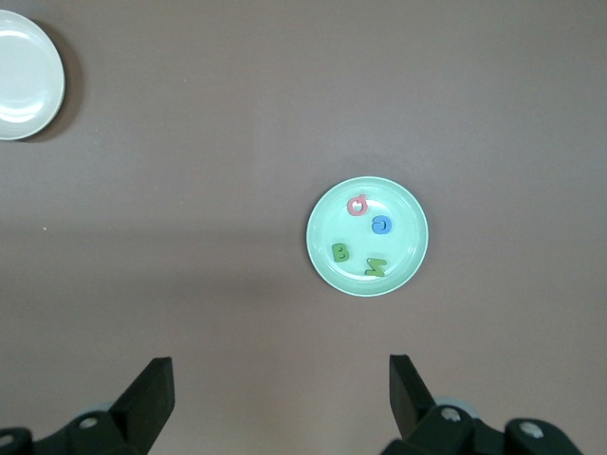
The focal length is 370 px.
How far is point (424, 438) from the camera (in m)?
0.094
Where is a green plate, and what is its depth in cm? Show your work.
Location: (367, 227)
Opposite edges: (324, 279), (410, 193)
Span in the image = √((410 − 324)² + (279 − 193)²) = 122 px
Physical span ≈ 19.9 cm
Depth = focal length × physical span ÷ span in the image = 370 × 19.9 ÷ 122 = 60.4 cm
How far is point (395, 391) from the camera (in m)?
0.138
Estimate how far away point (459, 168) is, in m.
0.607
